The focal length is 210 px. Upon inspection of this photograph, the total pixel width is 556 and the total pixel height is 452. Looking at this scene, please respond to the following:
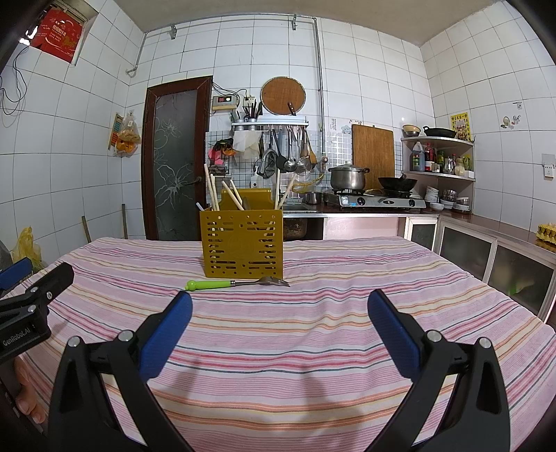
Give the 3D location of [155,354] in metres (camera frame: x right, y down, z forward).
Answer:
(-0.047, 0.048, 0.061)

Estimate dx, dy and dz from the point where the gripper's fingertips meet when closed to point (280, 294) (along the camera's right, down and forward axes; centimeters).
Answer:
(0.2, 6.8, 19.9)

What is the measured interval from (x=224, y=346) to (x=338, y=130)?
5.859ft

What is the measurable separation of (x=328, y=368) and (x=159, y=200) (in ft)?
6.163

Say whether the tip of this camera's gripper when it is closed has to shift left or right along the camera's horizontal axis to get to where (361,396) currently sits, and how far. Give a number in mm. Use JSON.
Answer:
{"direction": "right", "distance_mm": 72}

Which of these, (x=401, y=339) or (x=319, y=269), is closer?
(x=401, y=339)

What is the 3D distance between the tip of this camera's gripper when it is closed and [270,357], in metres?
0.120

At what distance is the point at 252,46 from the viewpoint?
4.531 ft

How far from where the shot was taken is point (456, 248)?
108.0cm

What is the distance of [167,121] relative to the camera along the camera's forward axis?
1.506 metres

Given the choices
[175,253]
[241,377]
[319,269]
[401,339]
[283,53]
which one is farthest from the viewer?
[283,53]

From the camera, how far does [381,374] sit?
0.155 m

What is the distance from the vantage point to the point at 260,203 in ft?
1.439

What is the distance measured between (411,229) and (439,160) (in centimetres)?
89.6

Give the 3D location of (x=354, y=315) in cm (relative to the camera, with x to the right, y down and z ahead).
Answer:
(10.2, 11.8, 26.0)

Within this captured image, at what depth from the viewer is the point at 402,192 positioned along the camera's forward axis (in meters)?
1.345

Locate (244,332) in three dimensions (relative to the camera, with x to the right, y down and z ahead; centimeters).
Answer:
(-4.2, 12.6, 23.7)

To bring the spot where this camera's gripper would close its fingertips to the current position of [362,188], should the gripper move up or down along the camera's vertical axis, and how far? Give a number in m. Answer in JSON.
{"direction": "up", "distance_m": 0.300}

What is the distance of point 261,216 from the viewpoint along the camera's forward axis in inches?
14.61

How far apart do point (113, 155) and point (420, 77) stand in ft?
10.446

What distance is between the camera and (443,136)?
129.5 cm

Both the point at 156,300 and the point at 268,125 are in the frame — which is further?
the point at 268,125

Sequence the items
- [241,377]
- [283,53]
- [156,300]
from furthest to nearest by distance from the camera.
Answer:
1. [283,53]
2. [156,300]
3. [241,377]

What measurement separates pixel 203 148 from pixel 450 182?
223.9 cm

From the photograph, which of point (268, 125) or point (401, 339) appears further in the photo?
point (268, 125)

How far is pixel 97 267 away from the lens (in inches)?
14.46

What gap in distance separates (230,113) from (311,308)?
1658mm
